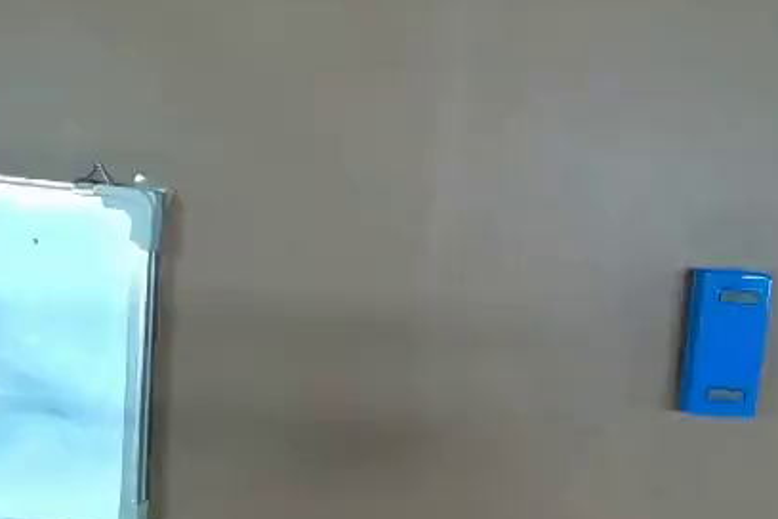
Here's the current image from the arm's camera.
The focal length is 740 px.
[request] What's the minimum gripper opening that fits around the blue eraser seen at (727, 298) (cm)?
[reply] 5.6 centimeters
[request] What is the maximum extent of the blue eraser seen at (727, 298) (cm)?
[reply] 10.6 centimeters
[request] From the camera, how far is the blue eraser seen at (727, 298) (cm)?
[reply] 53.3 centimeters
